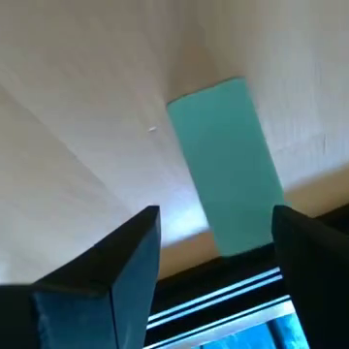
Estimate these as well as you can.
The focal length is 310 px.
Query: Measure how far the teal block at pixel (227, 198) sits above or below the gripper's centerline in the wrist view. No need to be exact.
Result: Up: 0.01 m.
